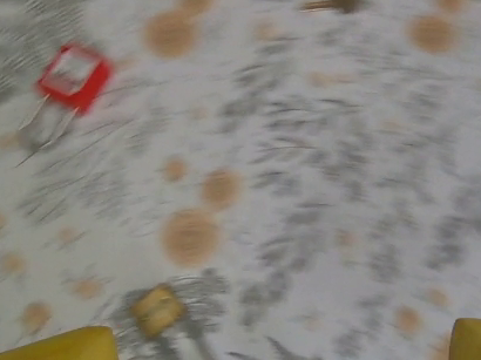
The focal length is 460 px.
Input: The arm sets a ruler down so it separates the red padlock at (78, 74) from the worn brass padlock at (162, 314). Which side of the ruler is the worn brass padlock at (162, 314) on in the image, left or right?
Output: Right
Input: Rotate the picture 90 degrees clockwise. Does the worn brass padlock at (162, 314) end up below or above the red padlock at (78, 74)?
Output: Below
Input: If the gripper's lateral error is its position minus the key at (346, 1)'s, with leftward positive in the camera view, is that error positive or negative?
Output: Positive
